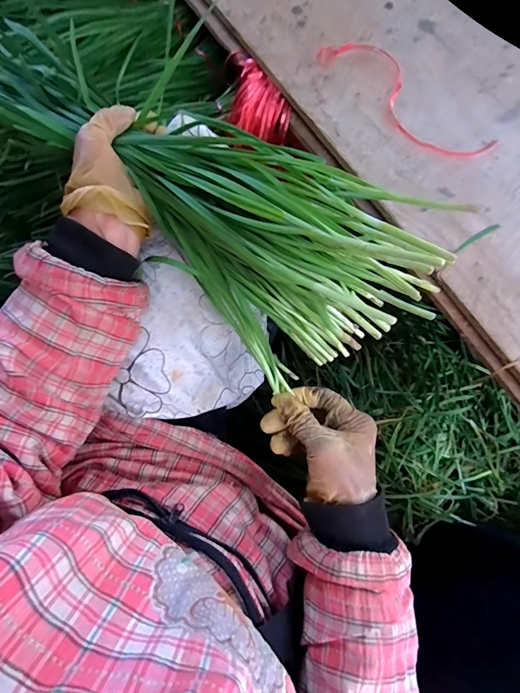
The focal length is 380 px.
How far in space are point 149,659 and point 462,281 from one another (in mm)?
410

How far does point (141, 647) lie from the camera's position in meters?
0.190

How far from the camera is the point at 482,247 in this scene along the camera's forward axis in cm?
41.2

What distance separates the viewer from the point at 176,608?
221 millimetres

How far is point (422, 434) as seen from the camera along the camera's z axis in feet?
1.834

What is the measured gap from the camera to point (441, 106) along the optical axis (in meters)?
0.448

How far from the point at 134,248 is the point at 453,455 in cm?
51.0

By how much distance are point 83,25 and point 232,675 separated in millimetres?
721

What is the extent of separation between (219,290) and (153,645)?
0.239m

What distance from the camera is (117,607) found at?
205 mm

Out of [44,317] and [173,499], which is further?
[173,499]

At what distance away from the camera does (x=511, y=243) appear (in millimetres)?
415

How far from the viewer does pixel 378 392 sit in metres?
0.600

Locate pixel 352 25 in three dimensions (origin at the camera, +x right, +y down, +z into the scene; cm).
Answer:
(11.6, -40.5, 47.9)

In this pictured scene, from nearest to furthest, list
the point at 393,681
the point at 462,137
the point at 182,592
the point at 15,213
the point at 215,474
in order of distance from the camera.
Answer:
the point at 182,592
the point at 393,681
the point at 215,474
the point at 462,137
the point at 15,213

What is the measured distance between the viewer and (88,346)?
0.975 ft

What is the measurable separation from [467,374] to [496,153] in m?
0.381

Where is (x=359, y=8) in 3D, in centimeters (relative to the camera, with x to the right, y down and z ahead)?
(12.7, -43.1, 48.5)

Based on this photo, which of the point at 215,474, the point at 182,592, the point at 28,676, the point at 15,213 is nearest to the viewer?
the point at 28,676

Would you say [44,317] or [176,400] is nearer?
[44,317]

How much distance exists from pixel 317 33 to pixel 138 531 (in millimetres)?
581

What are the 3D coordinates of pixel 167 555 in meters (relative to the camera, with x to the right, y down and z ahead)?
(-0.060, 0.135, 0.246)

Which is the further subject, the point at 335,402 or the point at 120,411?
the point at 120,411
